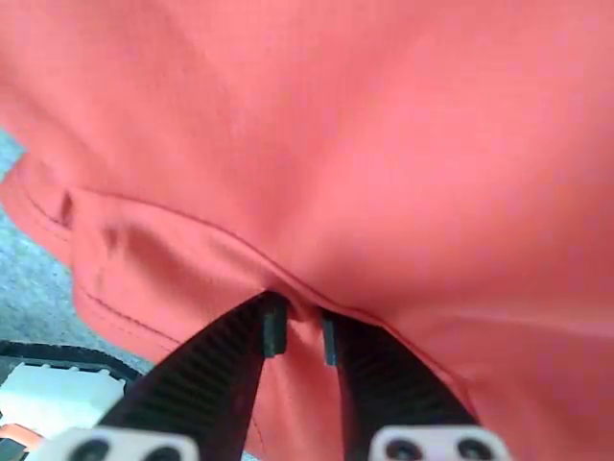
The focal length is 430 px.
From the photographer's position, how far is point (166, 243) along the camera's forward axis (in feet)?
0.35

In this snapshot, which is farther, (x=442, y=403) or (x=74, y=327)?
(x=74, y=327)

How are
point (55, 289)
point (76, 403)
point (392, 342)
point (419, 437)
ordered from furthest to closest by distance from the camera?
point (76, 403)
point (55, 289)
point (392, 342)
point (419, 437)

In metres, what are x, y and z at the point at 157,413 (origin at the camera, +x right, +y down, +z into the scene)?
(-0.030, 0.034, 0.081)

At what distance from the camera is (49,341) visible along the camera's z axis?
0.17 metres

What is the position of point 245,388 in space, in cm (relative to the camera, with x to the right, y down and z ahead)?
(-1.6, 3.4, 9.5)

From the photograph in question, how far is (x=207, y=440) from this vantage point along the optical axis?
7.9 centimetres

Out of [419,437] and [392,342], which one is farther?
[392,342]

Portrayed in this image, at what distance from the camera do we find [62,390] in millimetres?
164

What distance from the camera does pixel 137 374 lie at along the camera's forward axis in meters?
0.16

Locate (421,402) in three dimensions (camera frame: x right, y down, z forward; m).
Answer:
(0.021, 0.034, 0.085)

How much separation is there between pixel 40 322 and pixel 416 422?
139 millimetres

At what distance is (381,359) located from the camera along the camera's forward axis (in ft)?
0.32

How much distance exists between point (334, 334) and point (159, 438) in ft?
0.15

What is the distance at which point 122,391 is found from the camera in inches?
6.46

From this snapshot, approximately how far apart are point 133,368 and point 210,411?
9.2cm

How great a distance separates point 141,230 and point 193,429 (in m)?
0.05

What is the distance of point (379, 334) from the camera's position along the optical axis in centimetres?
10.5

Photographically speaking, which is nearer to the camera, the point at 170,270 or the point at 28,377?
the point at 170,270

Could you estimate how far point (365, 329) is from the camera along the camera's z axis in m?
0.11

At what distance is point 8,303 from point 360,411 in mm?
136

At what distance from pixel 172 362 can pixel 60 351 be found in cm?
10.3

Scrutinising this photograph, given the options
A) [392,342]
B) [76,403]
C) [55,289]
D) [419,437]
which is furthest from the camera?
[76,403]
